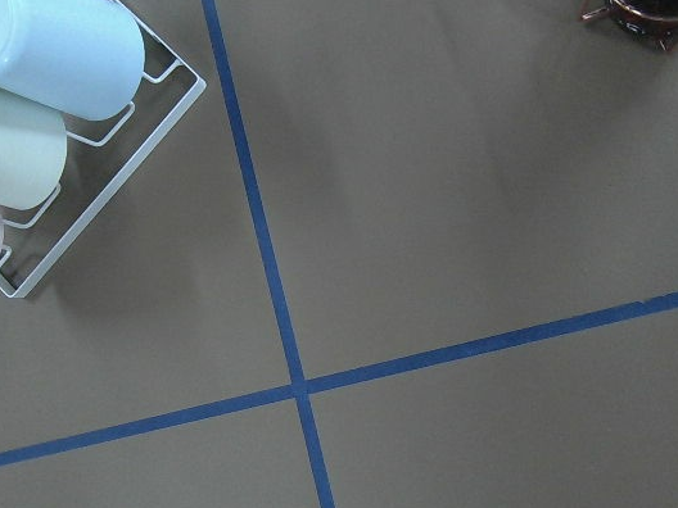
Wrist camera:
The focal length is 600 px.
- What depth does the camera see pixel 34,294 at? (in mm)
- 472 mm.
- Depth estimate for pixel 523,441, please. (in mm)
- 395 mm.
- Find the distance between pixel 624,78 and pixel 288,153. (in mm)
- 234 mm.
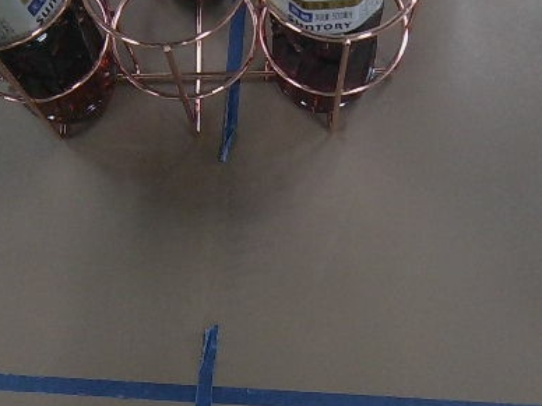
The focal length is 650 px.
- What depth does the camera see pixel 24,350 at? (in mm)
- 395 mm.
- Depth estimate for pixel 328,283, please. (in mm)
- 399 mm.
- Find the distance between pixel 328,283 and pixel 201,13. (in mm)
- 207 mm.
